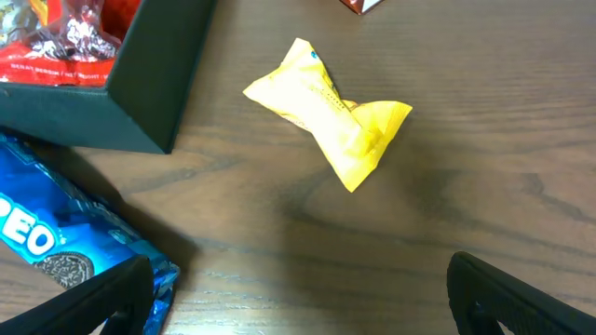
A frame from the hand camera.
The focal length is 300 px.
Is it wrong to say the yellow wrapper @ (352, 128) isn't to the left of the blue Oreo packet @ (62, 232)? no
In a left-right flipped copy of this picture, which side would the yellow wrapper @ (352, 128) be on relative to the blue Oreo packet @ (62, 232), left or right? left
